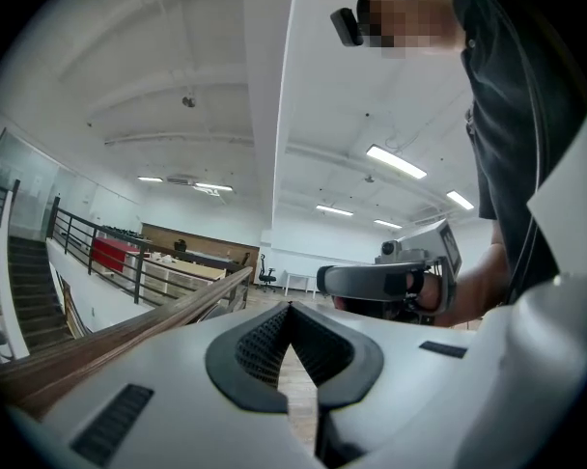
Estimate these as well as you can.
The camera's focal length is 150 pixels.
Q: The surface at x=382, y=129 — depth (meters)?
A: 2.03
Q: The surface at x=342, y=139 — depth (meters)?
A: 2.48
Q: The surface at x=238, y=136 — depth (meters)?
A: 2.47
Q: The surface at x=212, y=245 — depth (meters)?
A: 4.80
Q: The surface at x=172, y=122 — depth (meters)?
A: 1.99
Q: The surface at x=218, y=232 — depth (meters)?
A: 4.86
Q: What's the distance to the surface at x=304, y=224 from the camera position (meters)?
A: 5.39
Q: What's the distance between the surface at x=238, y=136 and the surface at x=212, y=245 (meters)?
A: 3.80
